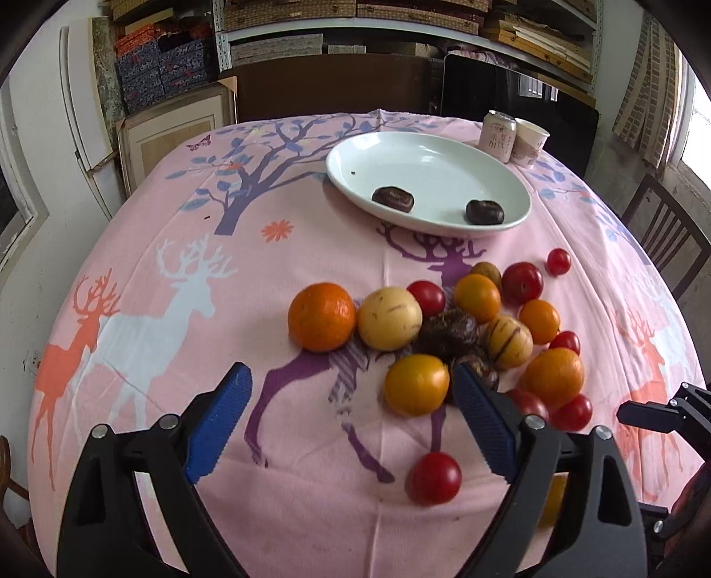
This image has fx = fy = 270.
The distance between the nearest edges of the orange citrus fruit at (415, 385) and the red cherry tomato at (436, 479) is 2.3 cm.
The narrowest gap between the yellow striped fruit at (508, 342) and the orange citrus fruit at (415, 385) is 4.0 cm.
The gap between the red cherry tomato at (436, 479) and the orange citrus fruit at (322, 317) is 8.3 cm.
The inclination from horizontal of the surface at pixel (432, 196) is 2°.
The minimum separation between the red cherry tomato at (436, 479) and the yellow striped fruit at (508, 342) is 6.9 cm.
